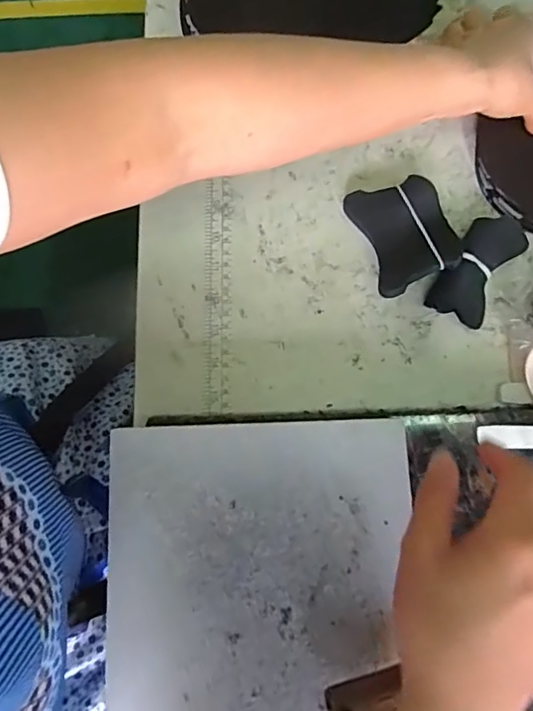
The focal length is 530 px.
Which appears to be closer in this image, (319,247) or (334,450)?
(334,450)

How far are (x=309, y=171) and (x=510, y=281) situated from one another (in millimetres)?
185

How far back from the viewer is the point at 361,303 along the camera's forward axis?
0.42 meters

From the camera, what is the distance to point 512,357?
0.42 metres

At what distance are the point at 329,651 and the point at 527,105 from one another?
38.9cm

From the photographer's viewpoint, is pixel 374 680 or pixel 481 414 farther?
pixel 481 414

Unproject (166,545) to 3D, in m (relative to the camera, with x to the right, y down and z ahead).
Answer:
(-0.065, 0.116, 0.355)

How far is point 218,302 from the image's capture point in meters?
0.41

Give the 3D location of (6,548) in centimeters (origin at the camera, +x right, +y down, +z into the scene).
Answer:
(-11.2, 8.0, 23.7)

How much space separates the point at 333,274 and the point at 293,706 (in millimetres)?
286

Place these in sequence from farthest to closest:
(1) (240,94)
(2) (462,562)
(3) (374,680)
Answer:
(3) (374,680) > (2) (462,562) > (1) (240,94)

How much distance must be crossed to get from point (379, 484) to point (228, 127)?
246 millimetres

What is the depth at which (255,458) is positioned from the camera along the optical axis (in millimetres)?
361

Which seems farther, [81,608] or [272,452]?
[81,608]

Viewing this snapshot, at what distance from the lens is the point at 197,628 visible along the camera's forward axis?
13.96 inches

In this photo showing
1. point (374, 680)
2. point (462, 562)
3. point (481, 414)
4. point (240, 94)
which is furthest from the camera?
point (481, 414)

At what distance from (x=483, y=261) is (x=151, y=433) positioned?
0.28 meters

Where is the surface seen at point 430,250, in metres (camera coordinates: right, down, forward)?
(0.123, -0.083, 0.396)

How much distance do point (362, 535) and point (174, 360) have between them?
0.589ft

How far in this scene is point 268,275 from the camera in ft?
1.37

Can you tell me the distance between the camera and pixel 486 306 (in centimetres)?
42.6

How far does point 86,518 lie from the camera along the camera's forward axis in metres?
0.44

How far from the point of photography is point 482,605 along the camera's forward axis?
0.26 meters
